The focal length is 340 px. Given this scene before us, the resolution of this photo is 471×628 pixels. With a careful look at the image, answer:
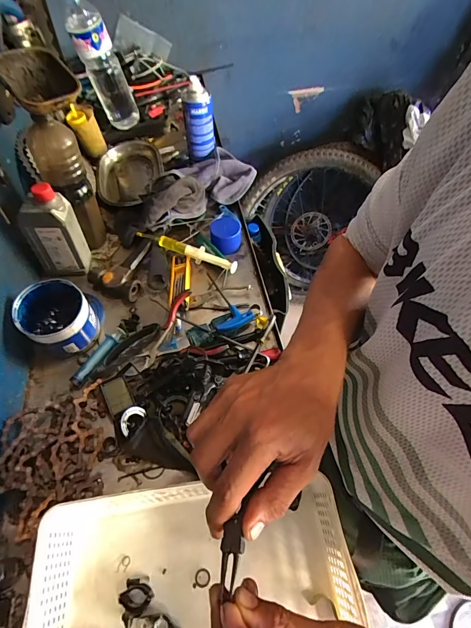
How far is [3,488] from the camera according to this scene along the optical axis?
0.424 m

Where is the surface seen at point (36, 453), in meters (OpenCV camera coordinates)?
(-0.272, 0.190, 0.464)

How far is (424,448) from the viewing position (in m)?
0.272

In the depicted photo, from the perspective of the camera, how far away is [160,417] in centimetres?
50.1

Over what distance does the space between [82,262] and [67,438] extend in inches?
13.16

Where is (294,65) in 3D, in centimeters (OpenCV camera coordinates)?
(20.4, -86.8, 118.3)

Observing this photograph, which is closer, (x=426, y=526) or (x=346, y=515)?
(x=426, y=526)

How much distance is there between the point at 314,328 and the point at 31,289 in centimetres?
45.7

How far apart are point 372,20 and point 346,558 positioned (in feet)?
4.741

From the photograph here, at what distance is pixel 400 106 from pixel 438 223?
123.3cm

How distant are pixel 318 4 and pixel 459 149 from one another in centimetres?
118.3

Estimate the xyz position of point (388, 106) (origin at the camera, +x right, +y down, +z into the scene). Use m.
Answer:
(0.545, -0.741, 1.207)

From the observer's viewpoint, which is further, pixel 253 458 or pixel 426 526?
pixel 426 526

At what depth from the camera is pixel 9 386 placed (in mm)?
505

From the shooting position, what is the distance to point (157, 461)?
489 millimetres

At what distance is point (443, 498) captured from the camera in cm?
26.9

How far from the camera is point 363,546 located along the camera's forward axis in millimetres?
362

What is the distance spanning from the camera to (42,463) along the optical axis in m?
0.474

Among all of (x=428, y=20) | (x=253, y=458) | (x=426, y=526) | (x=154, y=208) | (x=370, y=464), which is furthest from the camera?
(x=428, y=20)

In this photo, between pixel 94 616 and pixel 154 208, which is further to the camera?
pixel 154 208

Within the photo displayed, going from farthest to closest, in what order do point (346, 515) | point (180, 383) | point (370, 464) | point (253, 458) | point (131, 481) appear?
1. point (180, 383)
2. point (131, 481)
3. point (346, 515)
4. point (370, 464)
5. point (253, 458)

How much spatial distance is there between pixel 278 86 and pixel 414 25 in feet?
1.482

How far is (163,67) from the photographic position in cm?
105.1
